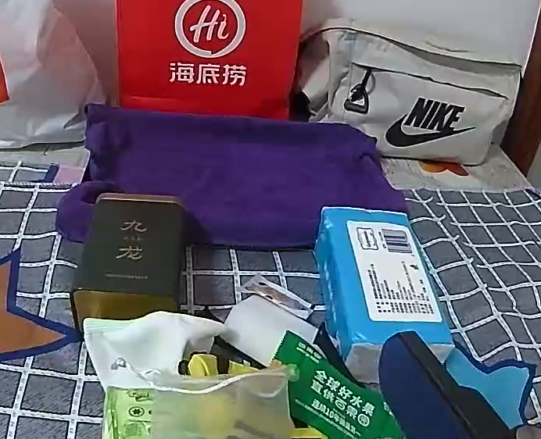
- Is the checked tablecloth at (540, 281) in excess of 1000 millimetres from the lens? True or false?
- false
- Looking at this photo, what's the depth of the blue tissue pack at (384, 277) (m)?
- That's 0.389 metres.
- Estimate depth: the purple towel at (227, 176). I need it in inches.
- It's about 22.1 inches away.
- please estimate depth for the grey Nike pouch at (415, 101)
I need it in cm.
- Somewhere near 62.5 centimetres.
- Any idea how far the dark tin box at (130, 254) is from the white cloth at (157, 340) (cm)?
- About 7.9 centimetres, straight-line.
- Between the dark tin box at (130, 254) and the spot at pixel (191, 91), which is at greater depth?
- The spot at pixel (191, 91) is further.
